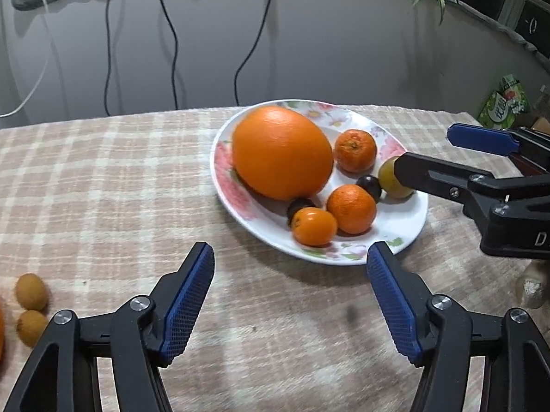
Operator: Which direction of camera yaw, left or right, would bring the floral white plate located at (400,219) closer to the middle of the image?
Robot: right
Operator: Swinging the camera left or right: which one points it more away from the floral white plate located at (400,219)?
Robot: left
